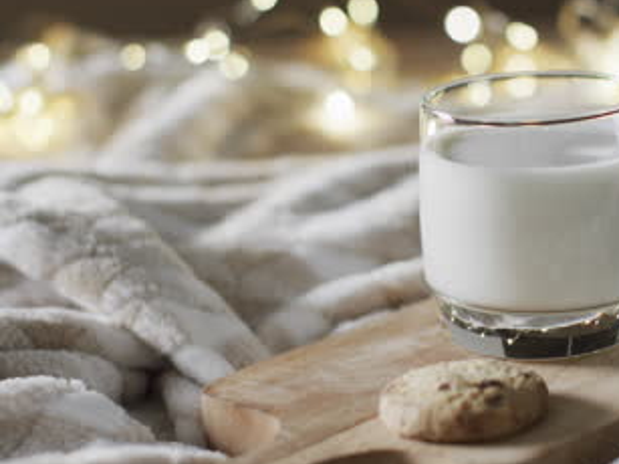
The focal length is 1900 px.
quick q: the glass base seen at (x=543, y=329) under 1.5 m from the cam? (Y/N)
Y
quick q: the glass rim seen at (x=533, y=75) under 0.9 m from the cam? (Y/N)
Y
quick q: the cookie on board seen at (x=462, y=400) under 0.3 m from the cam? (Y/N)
N
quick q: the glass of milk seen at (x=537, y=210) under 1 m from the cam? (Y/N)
Y
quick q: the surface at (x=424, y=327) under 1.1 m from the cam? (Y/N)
Y
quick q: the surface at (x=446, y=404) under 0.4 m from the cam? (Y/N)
N
